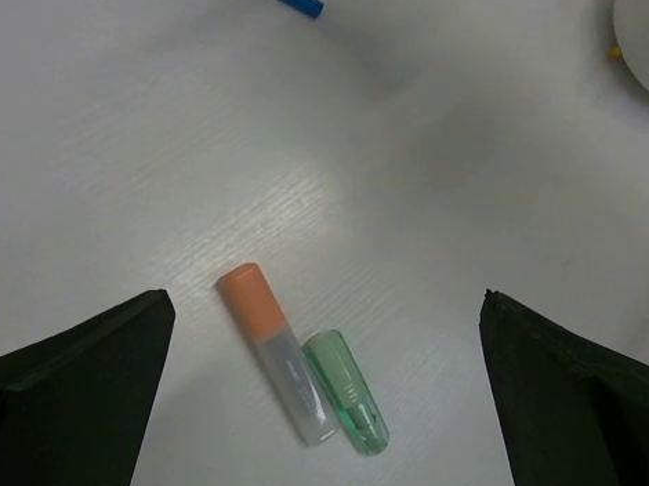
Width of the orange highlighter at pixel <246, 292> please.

2.4 cm

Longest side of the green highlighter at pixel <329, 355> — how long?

8.7 cm

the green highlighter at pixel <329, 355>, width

2.4 cm

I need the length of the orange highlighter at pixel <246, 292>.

12.0 cm

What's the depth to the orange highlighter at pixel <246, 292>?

31.9 cm

